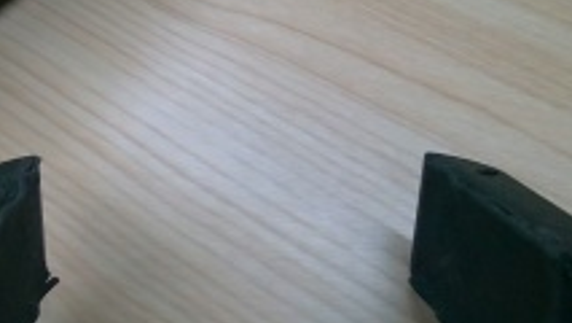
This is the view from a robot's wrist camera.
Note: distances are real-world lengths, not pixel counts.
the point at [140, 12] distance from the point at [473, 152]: 8.3 centimetres
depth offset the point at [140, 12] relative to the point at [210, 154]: 2.0 centimetres
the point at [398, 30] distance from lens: 14.1 centimetres
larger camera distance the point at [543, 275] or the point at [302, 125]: the point at [302, 125]
